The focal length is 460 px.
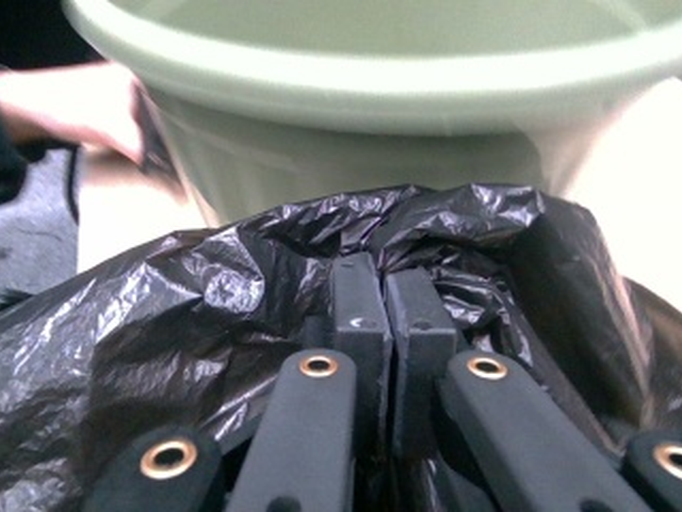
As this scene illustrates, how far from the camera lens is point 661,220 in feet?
1.121

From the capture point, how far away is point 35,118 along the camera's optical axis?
0.339 meters

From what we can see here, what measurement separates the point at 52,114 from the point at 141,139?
7.7 centimetres

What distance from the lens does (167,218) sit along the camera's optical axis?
34.1 centimetres

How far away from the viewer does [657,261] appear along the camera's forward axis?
1.032 feet

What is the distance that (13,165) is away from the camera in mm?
367

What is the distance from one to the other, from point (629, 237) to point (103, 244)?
372 millimetres

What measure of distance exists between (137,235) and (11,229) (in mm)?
1237

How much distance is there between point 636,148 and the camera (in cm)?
40.0

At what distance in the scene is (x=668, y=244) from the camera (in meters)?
0.325

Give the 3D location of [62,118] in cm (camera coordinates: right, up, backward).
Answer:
(-20.8, 10.3, -33.7)

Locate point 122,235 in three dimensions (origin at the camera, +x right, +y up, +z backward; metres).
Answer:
(-0.157, 0.015, -0.328)

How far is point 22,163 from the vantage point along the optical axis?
1.219 feet

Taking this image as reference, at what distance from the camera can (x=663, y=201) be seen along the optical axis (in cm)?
35.5

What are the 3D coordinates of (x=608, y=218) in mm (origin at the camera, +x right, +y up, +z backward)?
(195, 27, -343)
